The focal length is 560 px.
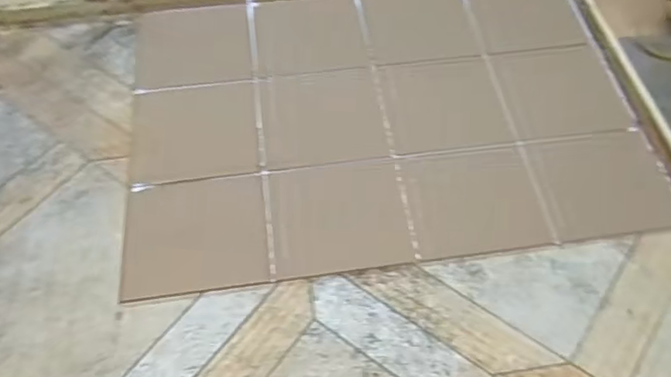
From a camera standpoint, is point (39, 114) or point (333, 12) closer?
point (39, 114)

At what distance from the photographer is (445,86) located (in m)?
0.519

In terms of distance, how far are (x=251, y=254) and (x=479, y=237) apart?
175 millimetres

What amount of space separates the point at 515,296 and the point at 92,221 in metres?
0.331

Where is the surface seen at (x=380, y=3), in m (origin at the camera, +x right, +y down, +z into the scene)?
(0.047, -0.187, 0.580)

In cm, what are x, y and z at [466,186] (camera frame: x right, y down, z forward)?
(10.7, -0.1, 45.2)

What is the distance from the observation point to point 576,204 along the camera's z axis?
0.440 metres

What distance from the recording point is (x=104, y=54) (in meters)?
0.557

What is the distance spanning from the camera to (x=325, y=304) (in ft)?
1.305

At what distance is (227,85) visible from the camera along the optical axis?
0.520m

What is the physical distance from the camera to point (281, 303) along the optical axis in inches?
15.72

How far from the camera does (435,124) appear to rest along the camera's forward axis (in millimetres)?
493

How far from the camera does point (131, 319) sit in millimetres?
398

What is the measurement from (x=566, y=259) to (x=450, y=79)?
202 mm

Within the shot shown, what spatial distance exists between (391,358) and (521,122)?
0.820 feet

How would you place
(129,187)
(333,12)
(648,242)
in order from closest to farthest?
(648,242)
(129,187)
(333,12)

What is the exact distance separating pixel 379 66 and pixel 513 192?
177mm

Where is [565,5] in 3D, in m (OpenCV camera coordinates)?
(0.233, -0.184, 0.570)

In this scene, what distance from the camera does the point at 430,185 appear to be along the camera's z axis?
1.486 ft

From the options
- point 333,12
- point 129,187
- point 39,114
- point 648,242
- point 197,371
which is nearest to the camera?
point 197,371

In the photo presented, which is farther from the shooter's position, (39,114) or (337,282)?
(39,114)

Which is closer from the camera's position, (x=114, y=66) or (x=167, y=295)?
(x=167, y=295)

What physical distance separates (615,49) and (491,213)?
208 mm
